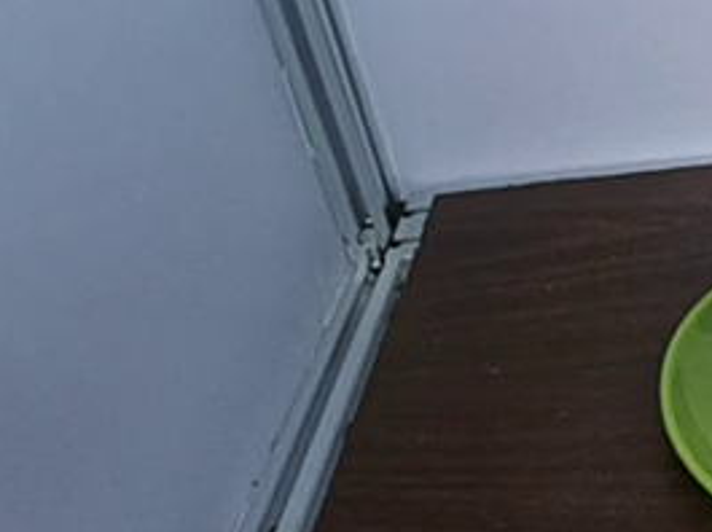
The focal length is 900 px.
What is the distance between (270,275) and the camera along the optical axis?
441 millimetres

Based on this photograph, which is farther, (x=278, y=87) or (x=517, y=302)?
(x=278, y=87)

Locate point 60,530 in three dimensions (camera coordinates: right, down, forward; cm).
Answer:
(-9.8, 8.6, 27.9)

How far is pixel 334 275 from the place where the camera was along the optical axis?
1.662ft

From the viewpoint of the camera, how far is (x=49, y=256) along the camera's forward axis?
0.29 metres

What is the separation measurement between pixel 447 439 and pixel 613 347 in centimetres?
7.6

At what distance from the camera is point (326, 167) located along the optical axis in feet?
1.67

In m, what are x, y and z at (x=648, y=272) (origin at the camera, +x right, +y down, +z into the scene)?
(0.127, 0.003, 0.379)

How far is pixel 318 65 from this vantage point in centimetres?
47.9

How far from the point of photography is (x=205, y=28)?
0.40 metres

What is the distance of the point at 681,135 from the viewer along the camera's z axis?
1.520ft

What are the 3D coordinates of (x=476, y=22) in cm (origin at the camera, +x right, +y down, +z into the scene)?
(6.3, -12.8, 46.1)

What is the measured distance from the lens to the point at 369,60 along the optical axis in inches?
19.32

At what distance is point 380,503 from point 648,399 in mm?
105

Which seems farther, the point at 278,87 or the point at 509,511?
the point at 278,87

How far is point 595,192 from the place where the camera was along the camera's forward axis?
1.468ft

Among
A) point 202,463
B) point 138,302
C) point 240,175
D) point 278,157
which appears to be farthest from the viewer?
point 278,157

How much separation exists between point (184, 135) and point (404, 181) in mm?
179

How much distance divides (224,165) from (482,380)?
0.15 metres

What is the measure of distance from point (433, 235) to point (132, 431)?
0.20 metres

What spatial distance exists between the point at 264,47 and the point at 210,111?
0.07 metres

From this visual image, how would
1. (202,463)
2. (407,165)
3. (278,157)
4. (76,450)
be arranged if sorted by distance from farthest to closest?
(407,165)
(278,157)
(202,463)
(76,450)

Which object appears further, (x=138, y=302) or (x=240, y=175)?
(x=240, y=175)
